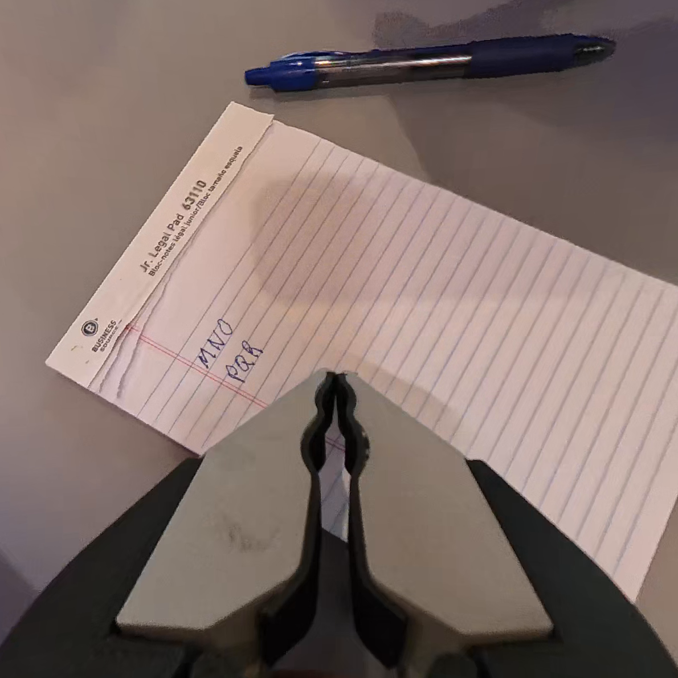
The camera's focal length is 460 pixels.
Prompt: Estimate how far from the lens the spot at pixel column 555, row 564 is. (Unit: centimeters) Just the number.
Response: 6.8

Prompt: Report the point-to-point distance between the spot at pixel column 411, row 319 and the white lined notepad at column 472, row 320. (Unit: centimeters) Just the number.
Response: 2.1

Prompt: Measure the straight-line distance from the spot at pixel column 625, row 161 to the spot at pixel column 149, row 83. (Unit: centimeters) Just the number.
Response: 19.5

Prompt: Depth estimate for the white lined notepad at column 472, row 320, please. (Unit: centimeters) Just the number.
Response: 16.3

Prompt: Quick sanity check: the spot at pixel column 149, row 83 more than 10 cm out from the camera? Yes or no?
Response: Yes.

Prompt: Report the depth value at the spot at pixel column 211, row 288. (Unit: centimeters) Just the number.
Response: 17.6

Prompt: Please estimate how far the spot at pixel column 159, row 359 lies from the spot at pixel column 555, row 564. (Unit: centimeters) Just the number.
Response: 14.2

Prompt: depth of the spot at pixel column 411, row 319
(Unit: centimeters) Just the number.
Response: 16.5

